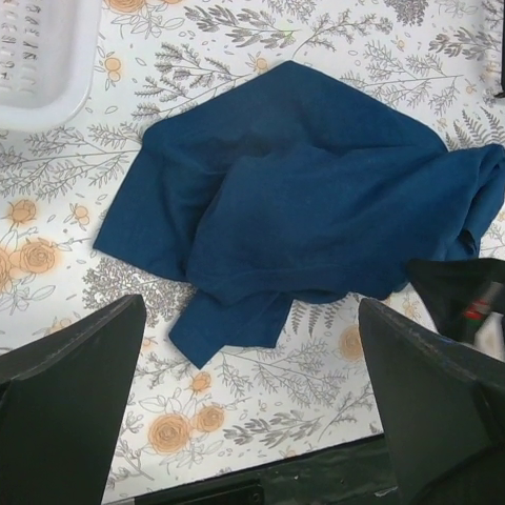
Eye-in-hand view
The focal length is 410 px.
Does the white basket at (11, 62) lie left or right of the jaws?
left
How far away does the white basket sit from the point where this was shot? In mm, please. Leave out the unit.
326
